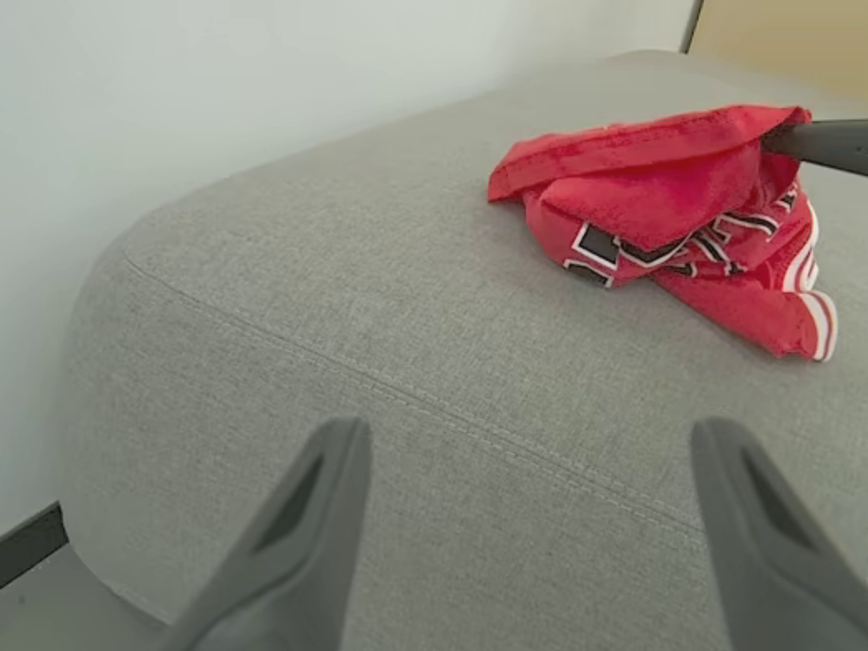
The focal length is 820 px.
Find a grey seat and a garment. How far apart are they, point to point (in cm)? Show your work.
Grey seat: at (329, 289), depth ≈ 42.2 cm
Garment: at (661, 198), depth ≈ 41.6 cm
Difference in the image plane ≈ 17.7 cm
Depth difference = 42.2 - 41.6 = 0.6 cm
Straight-line distance = sqrt(difference in the image plane^2 + depth difference^2) = sqrt(17.7^2 + 0.6^2) = 17.7 cm
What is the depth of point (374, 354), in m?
0.40
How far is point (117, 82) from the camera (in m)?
0.53
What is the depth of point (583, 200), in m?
0.43
